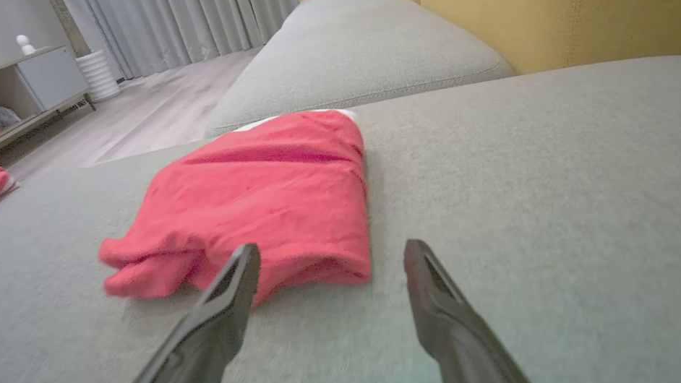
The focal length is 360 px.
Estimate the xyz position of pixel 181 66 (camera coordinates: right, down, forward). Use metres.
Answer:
(-1.632, -1.273, 3.700)

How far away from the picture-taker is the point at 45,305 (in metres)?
0.221

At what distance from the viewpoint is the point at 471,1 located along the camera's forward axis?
2.767 ft

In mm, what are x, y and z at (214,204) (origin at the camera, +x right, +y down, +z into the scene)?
(-73, 7, 204)

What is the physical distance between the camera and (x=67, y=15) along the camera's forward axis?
2.859 meters

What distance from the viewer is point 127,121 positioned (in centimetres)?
227.4

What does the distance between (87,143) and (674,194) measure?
8.318ft

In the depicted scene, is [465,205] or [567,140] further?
[567,140]

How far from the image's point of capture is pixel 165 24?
354.3cm

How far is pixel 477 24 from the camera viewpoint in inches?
32.07

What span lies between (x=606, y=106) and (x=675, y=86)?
75 mm

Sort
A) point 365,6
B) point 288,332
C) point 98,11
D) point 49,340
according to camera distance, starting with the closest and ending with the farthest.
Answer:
point 288,332 < point 49,340 < point 365,6 < point 98,11

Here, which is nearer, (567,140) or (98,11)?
(567,140)

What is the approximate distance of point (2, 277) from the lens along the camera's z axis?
0.262m

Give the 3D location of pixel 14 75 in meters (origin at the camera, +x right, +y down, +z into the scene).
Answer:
(-2.085, -0.750, 2.211)

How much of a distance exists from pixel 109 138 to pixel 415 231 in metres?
2.324

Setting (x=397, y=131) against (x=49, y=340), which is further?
(x=397, y=131)

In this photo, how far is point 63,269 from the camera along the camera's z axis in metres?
0.250

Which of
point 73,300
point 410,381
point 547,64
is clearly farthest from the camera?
point 547,64

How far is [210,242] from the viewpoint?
0.173 m

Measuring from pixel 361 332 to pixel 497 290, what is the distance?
67 millimetres

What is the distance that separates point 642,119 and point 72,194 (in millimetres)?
524

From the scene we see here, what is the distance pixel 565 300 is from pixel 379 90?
49.0 centimetres
